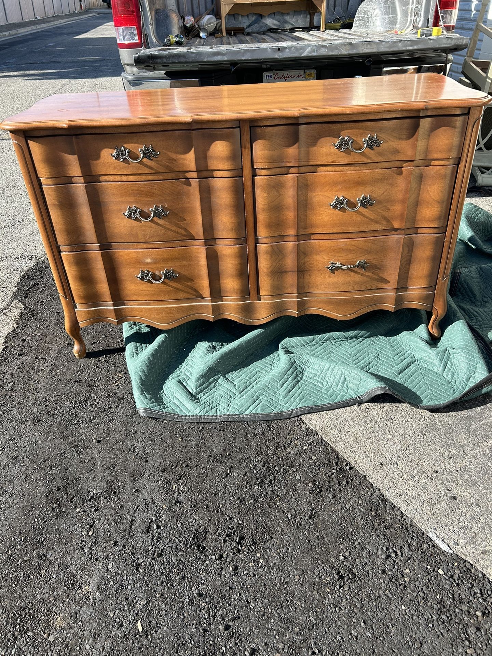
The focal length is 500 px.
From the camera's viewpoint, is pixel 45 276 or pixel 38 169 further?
pixel 45 276

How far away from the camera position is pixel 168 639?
4.87ft

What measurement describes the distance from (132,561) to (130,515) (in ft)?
0.65

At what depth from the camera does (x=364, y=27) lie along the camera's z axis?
442 cm

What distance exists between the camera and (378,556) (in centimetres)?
168

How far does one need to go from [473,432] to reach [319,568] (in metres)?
0.96

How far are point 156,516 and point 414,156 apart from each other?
186 cm

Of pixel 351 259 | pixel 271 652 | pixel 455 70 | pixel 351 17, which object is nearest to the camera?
pixel 271 652

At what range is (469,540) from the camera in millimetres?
1713

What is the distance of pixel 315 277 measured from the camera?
2.51m

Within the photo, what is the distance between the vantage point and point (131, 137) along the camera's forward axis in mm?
2180

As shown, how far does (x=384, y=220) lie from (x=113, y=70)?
12445 mm

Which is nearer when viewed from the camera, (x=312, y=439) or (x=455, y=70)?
(x=312, y=439)

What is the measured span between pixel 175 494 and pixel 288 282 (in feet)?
3.78

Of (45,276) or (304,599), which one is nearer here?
(304,599)

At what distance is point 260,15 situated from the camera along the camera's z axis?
5.00 m

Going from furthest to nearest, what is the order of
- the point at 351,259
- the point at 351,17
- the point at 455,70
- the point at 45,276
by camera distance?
the point at 455,70 > the point at 351,17 > the point at 45,276 > the point at 351,259

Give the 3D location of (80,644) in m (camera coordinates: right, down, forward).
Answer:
(-0.49, 0.94, 1.48)

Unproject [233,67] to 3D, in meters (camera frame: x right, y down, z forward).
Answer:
(-0.09, -1.87, 3.59)

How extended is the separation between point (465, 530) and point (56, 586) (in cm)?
140

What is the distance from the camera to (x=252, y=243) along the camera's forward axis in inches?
94.6

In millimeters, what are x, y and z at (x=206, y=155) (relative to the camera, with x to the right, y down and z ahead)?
(-173, -763, 2205)

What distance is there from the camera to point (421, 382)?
2418mm
